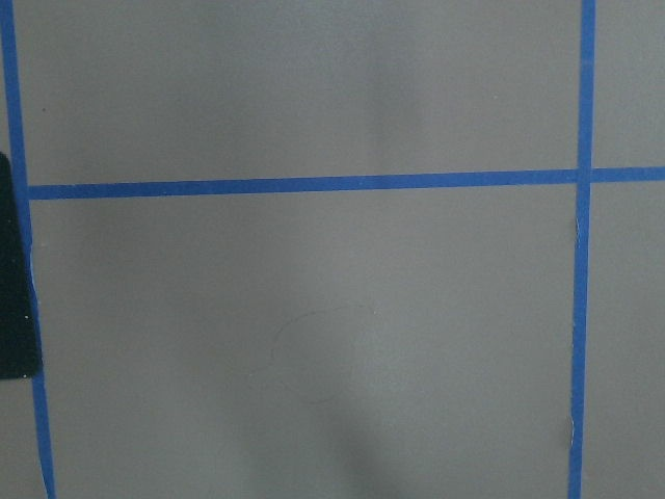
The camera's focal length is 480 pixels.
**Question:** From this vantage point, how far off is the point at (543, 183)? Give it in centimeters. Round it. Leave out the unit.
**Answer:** 34

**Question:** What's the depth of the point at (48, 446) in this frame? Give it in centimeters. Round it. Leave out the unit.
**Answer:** 36

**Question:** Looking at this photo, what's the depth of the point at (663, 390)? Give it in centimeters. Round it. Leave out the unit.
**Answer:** 36

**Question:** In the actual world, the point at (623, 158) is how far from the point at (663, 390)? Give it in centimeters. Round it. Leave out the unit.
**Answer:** 18

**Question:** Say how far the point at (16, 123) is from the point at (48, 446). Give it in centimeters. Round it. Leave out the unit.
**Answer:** 24

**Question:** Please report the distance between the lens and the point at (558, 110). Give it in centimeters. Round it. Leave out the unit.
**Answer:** 34

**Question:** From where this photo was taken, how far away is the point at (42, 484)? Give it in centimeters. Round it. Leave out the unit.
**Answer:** 36

